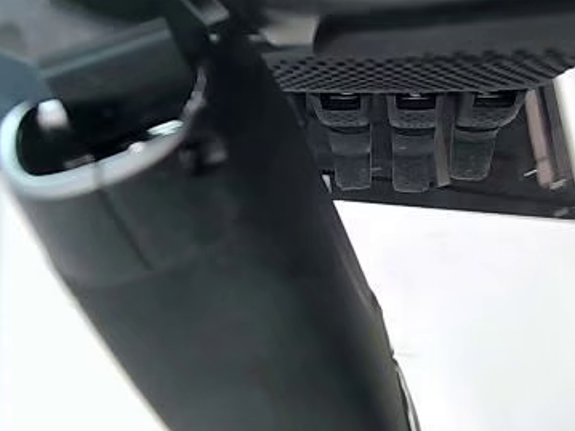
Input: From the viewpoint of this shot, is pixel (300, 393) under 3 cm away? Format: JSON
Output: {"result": false}
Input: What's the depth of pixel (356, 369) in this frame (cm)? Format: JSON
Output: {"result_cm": 6.2}
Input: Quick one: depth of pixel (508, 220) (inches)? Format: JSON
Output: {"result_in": 17.5}
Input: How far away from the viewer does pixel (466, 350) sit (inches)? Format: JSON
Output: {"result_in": 14.3}
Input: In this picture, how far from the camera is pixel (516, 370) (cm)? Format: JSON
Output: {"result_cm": 38.6}
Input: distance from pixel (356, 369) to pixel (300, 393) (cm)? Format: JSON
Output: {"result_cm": 0.8}
